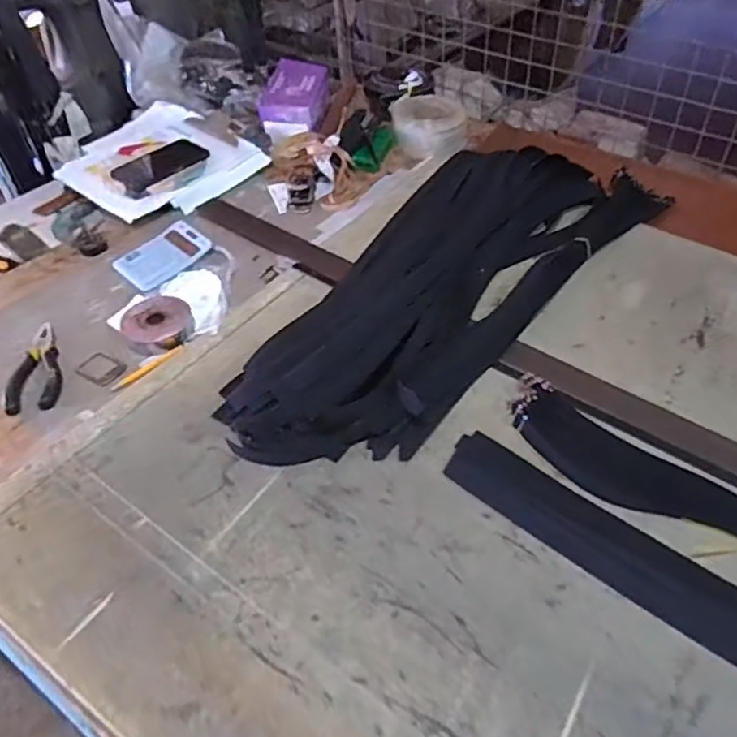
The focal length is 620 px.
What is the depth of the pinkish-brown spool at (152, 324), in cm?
90.7
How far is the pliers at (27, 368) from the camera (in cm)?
84.7
